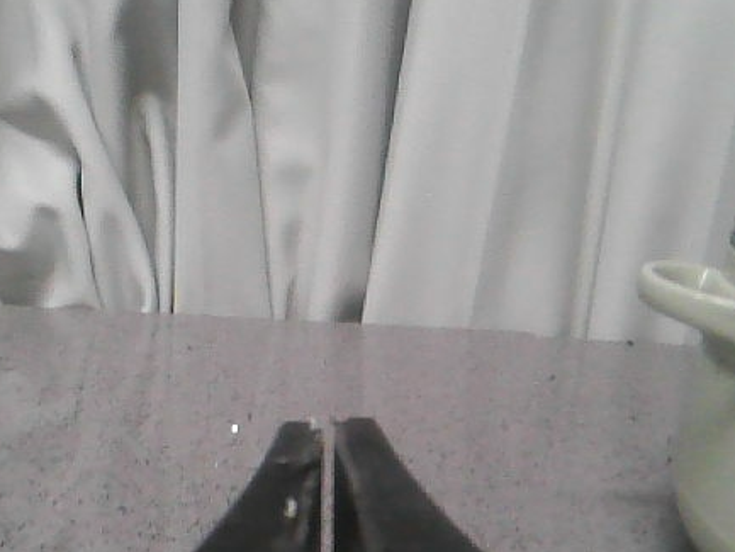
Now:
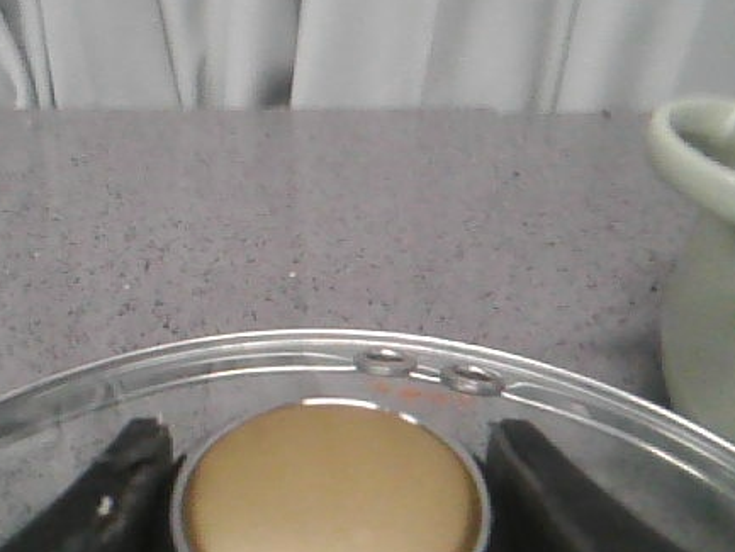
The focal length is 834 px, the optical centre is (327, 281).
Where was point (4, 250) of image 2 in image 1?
[136, 398]
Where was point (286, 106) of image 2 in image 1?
[358, 322]
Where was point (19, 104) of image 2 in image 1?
[145, 309]
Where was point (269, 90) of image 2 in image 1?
[344, 312]
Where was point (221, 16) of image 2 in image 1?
[311, 248]
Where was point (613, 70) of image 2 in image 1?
[633, 308]
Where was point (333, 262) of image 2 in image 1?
[399, 423]
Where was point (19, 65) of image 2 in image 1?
[149, 277]
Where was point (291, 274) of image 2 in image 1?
hidden
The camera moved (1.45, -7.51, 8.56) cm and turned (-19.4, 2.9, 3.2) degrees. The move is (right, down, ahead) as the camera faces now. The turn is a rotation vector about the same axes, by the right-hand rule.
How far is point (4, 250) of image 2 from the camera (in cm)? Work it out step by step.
Same point in image 1: (136, 398)
Lens distortion: small
With the camera's turn undone = (136, 398) rotated by (19.4, -2.9, -3.2) degrees = (88, 124)
Parallax in y = 124 - 250 = -126 px
Pixels from centre = 124 - 281 = -157 px
Depth = (focal length · move down - pixels from centre · move ahead) / parallax = (834 · (-7.51) - (-157) · 8.56) / (-126) = (-6263.34 - (-1343.92)) / (-126) = -4919.42 / (-126) = 39.0 cm
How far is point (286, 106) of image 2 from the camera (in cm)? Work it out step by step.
Same point in image 1: (358, 322)
Lens distortion: small
With the camera's turn undone = (358, 322) rotated by (19.4, -2.9, -3.2) degrees = (310, 32)
Parallax in y = 32 - 106 = -74 px
Pixels from centre = 32 - 281 = -249 px
Depth = (focal length · move down - pixels from centre · move ahead) / parallax = (834 · (-7.51) - (-249) · 8.56) / (-74) = (-6263.34 - (-2131.44)) / (-74) = -4131.9 / (-74) = 55.8 cm
